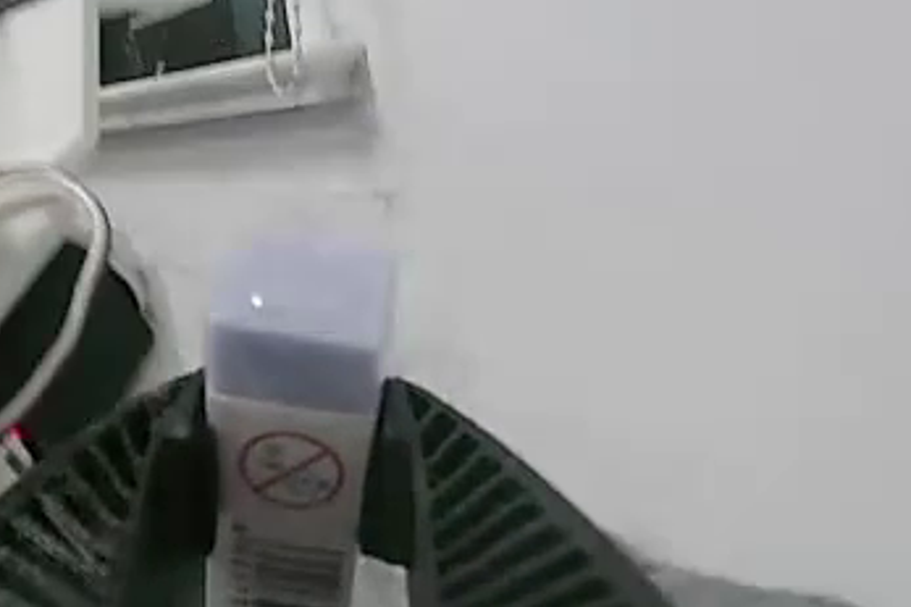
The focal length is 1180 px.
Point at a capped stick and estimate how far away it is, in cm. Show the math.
Pixel: (290, 521)
Endpoints: (222, 477), (364, 489)
Span in the image = √((364 − 222)² + (489 − 477)²) = 143 px
True span ≈ 1.5 cm
Depth = focal length × true span ÷ span in the image = 1180 × 1.5 ÷ 143 = 12.4 cm
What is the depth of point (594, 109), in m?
0.552
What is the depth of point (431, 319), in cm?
65.1
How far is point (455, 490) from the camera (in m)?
0.107
